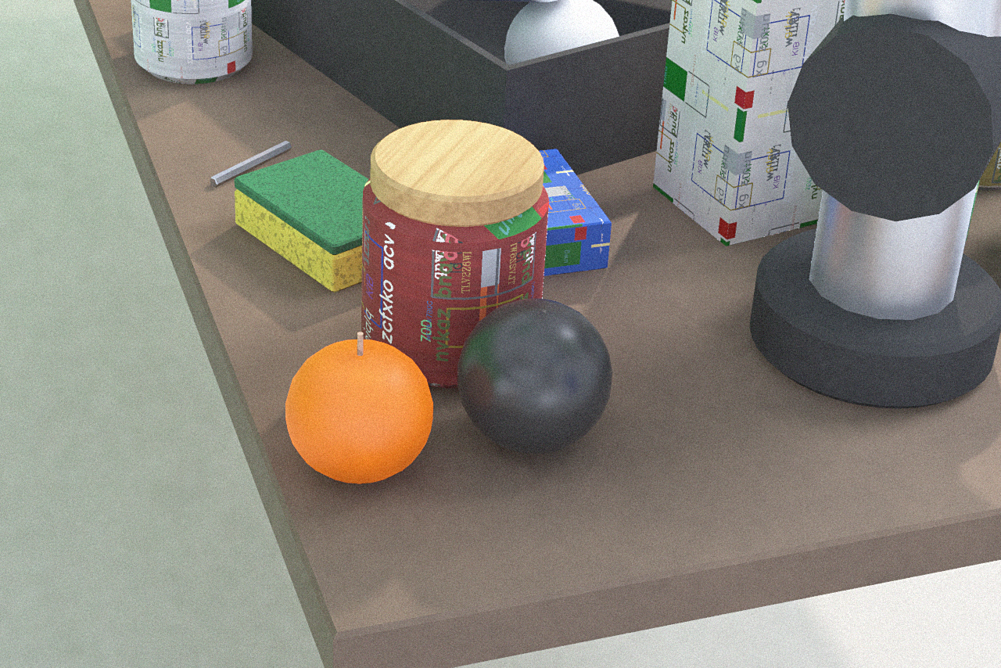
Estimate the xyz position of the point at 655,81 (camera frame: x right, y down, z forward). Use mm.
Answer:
(86, -139, 1049)

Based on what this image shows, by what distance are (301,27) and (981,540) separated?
0.538 meters

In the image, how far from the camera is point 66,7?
2888 mm

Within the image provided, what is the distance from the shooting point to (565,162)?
3.277 ft

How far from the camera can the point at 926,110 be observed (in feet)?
2.603

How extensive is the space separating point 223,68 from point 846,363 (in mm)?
443

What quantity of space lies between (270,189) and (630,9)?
37.0 centimetres

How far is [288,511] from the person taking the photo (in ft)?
2.577

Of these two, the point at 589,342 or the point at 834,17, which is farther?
the point at 834,17

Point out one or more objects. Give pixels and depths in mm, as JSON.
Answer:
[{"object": "sponge", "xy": [307, 215], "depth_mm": 937}]

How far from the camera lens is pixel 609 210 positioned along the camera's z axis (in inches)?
39.92

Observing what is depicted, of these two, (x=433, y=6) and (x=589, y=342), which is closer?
(x=589, y=342)

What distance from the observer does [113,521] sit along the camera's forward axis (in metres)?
1.857

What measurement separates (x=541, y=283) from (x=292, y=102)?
29.8cm

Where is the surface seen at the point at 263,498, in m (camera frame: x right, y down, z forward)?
(-0.104, 0.072, 0.830)

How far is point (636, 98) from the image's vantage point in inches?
41.18

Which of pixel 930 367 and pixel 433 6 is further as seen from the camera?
pixel 433 6

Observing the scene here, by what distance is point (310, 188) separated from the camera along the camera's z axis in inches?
37.81
